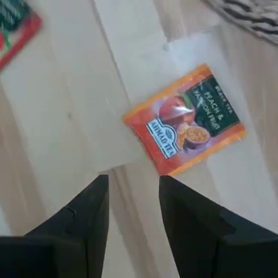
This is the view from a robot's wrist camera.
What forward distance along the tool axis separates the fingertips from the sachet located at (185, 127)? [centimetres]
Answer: Around 9.6 centimetres to go.
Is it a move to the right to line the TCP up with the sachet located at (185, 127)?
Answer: yes
